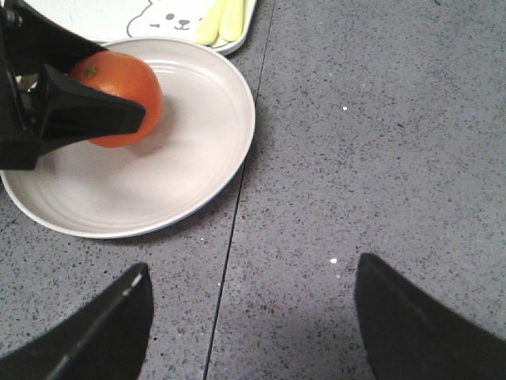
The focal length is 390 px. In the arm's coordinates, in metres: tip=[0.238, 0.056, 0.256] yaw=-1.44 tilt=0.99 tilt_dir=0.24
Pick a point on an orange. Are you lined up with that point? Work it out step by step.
Orange: pixel (127, 90)
Where the gripper would land if lowered vertically: (296, 368)
Gap right in the image ≈ -0.099 m
Gap up in the image ≈ 0.173 m
Image right, in the arm's axes = (cos(yaw), sin(yaw)) = (cos(-1.44), sin(-1.44)) = (0.130, -0.991)
Image up, in the arm's axes = (-sin(yaw), cos(yaw)) = (0.991, 0.130)
Move = gap right · image right + gap up · image up = -0.099 · (0.130, -0.991) + 0.173 · (0.991, 0.130) = (0.159, 0.121) m
Goal = tip + move = (0.238, 0.056) + (0.159, 0.121) = (0.397, 0.177) m
Length of the move = √(0.159² + 0.121²) = 0.200 m
Lined up (within 0.02 m)? 0.200 ≥ 0.02, so no
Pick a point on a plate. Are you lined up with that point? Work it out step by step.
Plate: pixel (183, 182)
Where the gripper would land if lowered vertically: (296, 368)
Gap right in the image ≈ -0.074 m
Gap up in the image ≈ 0.132 m
Image right, in the arm's axes = (cos(yaw), sin(yaw)) = (cos(-1.44), sin(-1.44)) = (0.130, -0.991)
Image up, in the arm's axes = (-sin(yaw), cos(yaw)) = (0.991, 0.130)
Move = gap right · image right + gap up · image up = -0.074 · (0.130, -0.991) + 0.132 · (0.991, 0.130) = (0.121, 0.090) m
Goal = tip + move = (0.238, 0.056) + (0.121, 0.090) = (0.359, 0.146) m
Length of the move = √(0.121² + 0.090²) = 0.151 m
Lined up (within 0.02 m)? 0.151 ≥ 0.02, so no
